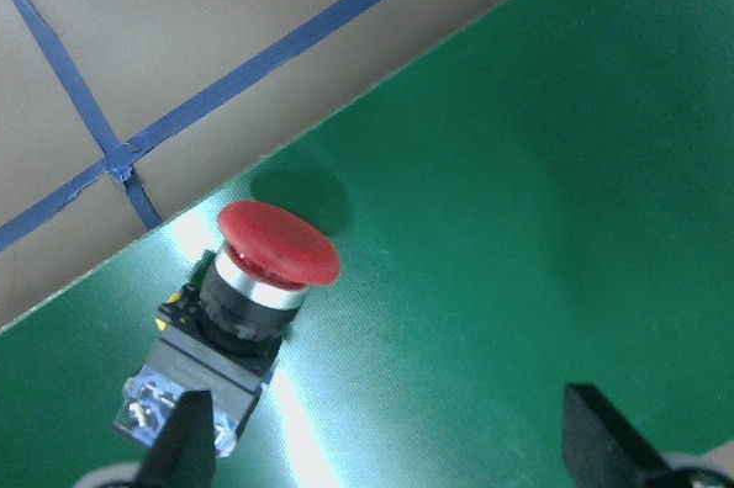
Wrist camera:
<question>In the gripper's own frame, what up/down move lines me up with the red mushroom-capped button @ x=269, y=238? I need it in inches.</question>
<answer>Up by 1.7 inches</answer>
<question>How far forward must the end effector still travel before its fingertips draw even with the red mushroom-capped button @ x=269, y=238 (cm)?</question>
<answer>0.9 centimeters</answer>
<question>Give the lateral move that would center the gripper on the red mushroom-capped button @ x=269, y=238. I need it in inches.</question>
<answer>Left by 1.3 inches</answer>
